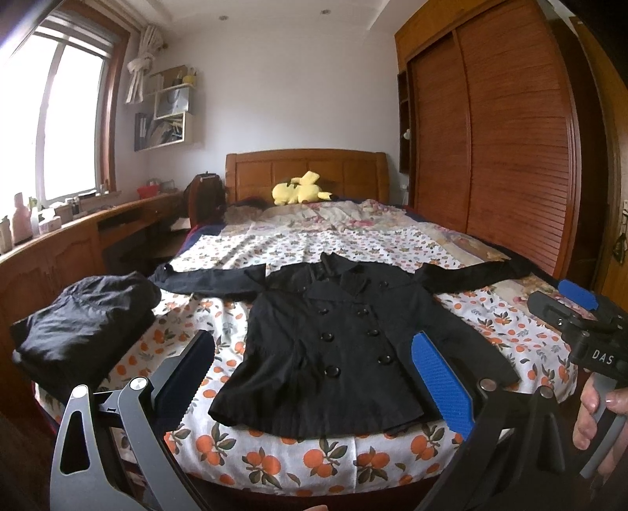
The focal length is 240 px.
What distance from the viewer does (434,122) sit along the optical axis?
1.334 metres

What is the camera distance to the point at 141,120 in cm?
148.6

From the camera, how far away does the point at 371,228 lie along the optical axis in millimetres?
1346

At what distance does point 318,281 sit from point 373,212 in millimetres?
1224

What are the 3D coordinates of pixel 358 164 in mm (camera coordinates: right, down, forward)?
(405, -896, 2025)

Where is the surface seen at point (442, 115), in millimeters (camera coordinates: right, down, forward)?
(859, -987, 1206)

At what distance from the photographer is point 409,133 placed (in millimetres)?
1668

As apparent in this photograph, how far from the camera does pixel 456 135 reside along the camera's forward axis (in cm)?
112.4

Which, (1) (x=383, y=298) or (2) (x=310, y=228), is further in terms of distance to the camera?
(2) (x=310, y=228)

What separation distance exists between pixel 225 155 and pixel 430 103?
177.5 centimetres

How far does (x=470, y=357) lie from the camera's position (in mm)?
338

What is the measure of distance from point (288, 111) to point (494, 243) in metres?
1.930

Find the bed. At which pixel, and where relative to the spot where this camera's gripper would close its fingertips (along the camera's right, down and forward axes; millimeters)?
[314,464], offset (2, 205, 87)

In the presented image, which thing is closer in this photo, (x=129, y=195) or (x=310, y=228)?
(x=310, y=228)

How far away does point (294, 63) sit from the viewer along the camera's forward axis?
65.99 inches

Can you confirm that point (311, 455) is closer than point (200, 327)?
Yes

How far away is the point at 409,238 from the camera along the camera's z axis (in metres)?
1.115

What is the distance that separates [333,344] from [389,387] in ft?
0.493
